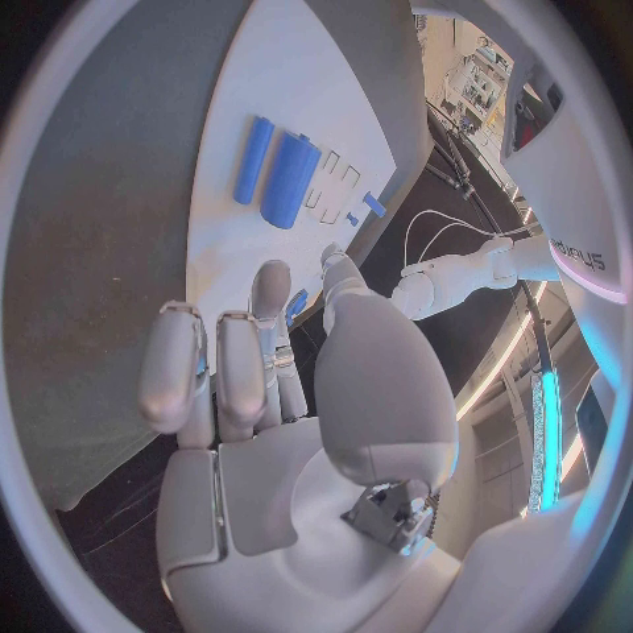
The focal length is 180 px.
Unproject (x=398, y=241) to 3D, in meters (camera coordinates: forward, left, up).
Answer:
(0.697, -0.384, 0.258)

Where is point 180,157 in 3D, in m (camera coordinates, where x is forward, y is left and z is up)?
(0.073, 0.078, 0.076)

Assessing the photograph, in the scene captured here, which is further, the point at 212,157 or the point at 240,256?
the point at 240,256

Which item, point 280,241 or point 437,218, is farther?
point 437,218

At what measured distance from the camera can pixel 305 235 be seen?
243 millimetres

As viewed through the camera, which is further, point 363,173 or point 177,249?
point 363,173

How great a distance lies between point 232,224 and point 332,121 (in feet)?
0.409

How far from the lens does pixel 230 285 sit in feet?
0.629

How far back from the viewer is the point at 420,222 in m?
0.630

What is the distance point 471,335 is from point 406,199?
779 mm

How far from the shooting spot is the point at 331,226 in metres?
0.282

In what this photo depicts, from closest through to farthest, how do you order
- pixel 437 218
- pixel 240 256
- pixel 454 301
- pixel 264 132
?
1. pixel 264 132
2. pixel 240 256
3. pixel 454 301
4. pixel 437 218

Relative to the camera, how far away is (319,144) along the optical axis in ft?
0.470

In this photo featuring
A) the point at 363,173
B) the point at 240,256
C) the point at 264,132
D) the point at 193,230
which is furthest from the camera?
the point at 363,173

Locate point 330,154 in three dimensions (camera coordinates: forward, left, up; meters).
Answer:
(0.152, -0.020, 0.130)

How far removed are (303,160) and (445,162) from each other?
826 mm

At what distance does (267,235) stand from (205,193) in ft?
0.290

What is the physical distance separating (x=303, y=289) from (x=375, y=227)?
326mm

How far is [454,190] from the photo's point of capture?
0.520 meters

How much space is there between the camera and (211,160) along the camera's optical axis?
88 millimetres

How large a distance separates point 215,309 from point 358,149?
24.3cm

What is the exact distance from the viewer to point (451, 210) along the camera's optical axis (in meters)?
0.543

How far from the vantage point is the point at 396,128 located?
0.709 feet
